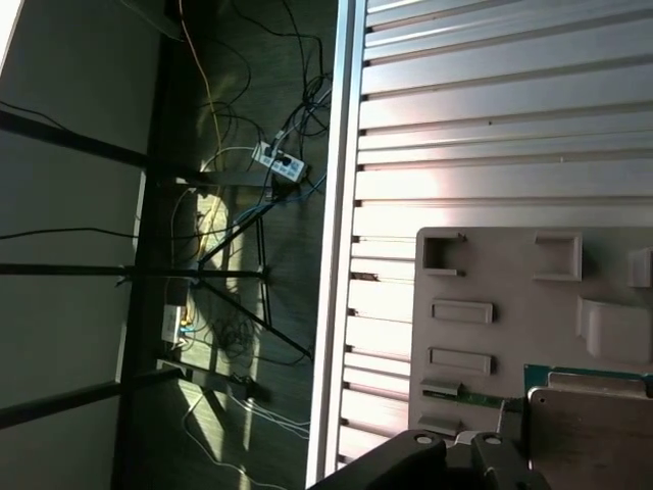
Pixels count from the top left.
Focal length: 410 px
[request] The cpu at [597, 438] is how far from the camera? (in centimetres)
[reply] 13.5
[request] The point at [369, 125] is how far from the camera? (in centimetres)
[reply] 38.3
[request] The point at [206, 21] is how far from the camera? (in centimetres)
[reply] 135.8
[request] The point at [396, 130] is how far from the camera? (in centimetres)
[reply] 37.9
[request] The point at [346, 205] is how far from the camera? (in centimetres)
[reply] 38.3
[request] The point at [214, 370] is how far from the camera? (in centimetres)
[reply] 124.5
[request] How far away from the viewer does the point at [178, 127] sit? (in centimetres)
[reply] 138.0
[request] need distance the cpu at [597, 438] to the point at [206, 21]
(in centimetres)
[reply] 156.4
